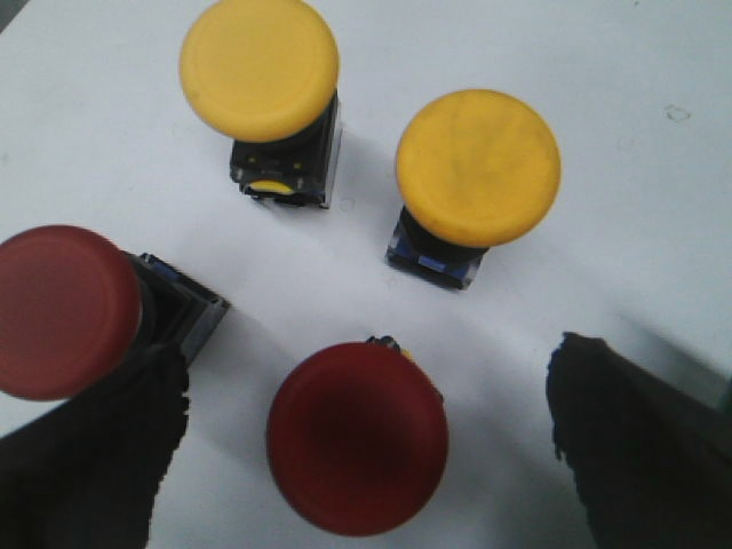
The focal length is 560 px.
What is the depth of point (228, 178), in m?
0.205
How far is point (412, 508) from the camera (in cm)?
11.5
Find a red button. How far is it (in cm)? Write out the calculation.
Pixel: (357, 431)
Edge pixels: (268, 439), (447, 439)
Size in pixels = 447 - 268 = 179 px
Physical size ≈ 3.8 cm
Depth = focal length * physical size / size in pixels = 560 * 3.8 / 179 = 11.9 cm
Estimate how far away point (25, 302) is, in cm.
12.2
